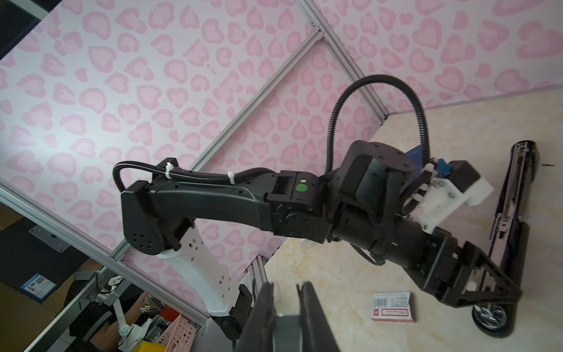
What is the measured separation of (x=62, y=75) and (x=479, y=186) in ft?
3.230

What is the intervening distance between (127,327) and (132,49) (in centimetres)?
126.2

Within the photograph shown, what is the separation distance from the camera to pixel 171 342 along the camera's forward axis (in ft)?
2.251

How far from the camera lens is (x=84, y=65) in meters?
0.624

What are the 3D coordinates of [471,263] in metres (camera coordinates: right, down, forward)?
(0.197, 0.084, 0.213)

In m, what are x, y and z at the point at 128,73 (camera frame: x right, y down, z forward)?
(-0.470, -0.295, 0.652)

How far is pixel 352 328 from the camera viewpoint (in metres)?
0.375

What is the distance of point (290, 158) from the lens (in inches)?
32.16

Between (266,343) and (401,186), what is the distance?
20.3 cm

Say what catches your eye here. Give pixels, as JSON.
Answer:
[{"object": "thin grey strip", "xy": [286, 333]}]

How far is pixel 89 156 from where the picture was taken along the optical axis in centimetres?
66.4

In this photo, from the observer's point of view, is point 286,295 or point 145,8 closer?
point 286,295

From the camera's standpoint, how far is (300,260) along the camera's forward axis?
0.617 m

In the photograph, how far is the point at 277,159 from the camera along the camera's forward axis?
80.6 centimetres

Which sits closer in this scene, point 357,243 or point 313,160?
point 357,243

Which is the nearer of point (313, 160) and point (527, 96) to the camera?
point (527, 96)

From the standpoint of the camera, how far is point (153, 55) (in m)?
0.660

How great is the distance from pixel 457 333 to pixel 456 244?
143mm
